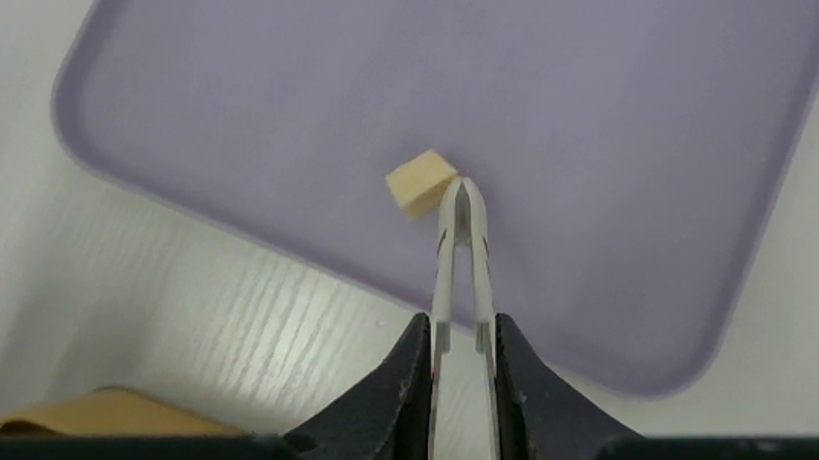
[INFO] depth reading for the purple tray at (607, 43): 27 cm
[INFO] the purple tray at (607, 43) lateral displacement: right: 6 cm
